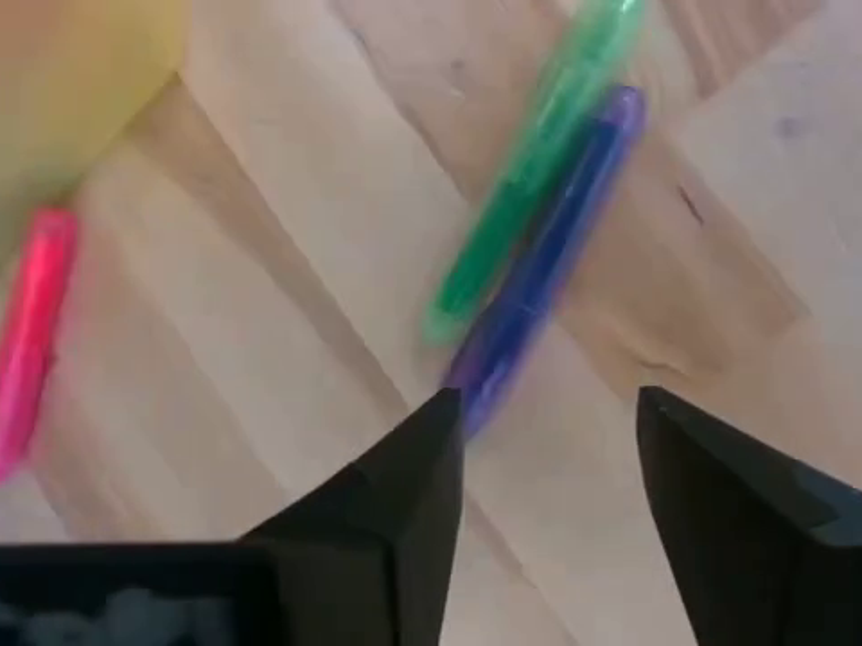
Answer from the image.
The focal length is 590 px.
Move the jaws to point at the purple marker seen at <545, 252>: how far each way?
Correction is 0.1 cm to the left and 2.4 cm up.
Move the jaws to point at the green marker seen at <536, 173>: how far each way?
Correction is 0.3 cm to the left and 4.0 cm up.
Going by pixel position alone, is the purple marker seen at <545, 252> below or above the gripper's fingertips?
The purple marker seen at <545, 252> appears above the gripper's fingertips in the photo.
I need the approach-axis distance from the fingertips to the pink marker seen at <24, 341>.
About 6.3 cm, forward only.
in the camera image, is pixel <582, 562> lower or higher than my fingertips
Pixel <582, 562> is lower in the camera image.
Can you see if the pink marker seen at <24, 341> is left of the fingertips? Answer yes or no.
Yes
